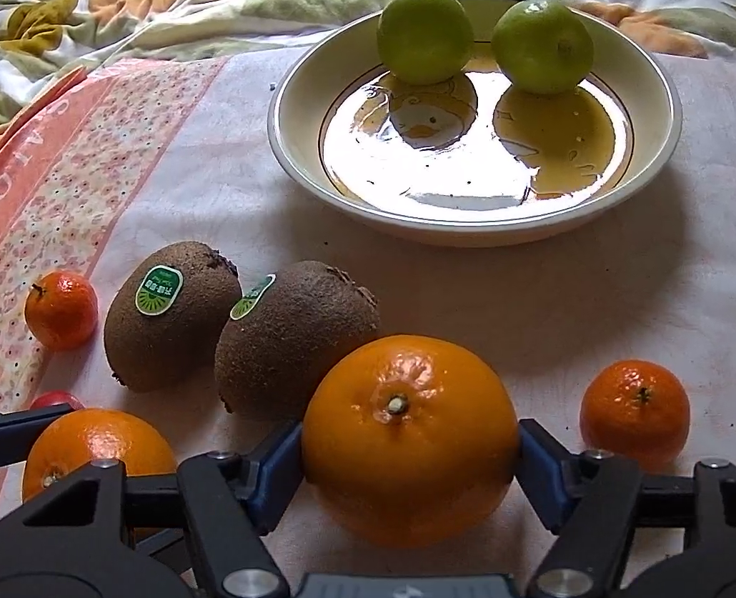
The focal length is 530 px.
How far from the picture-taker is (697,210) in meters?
0.21

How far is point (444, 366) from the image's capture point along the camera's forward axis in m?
0.12

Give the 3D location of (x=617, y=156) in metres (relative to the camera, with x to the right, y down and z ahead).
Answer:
(0.118, -0.069, 0.230)

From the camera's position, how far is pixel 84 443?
141 mm

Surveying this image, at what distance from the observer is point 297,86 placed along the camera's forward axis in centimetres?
27.0

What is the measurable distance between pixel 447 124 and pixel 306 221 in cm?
8.9

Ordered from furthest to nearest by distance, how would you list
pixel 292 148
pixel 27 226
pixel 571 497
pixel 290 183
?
1. pixel 27 226
2. pixel 290 183
3. pixel 292 148
4. pixel 571 497

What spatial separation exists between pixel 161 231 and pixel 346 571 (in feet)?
0.64

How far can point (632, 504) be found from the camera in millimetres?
74

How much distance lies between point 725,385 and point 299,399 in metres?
0.16

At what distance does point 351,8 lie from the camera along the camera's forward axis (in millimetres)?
732

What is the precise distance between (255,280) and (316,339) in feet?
0.25

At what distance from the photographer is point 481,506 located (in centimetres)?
11.7

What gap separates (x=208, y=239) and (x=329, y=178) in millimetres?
67

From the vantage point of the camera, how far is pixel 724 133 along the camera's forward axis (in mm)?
238

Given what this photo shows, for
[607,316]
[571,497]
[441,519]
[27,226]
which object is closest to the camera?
[571,497]

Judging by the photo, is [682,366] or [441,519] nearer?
[441,519]

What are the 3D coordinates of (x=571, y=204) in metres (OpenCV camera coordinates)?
(0.089, -0.042, 0.219)

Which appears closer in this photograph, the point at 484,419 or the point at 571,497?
the point at 571,497

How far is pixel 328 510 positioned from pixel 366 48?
0.27 metres

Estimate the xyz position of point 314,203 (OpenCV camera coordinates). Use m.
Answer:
(-0.026, -0.047, 0.256)

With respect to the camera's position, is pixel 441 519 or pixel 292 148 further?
pixel 292 148

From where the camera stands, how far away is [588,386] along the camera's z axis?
0.537 ft
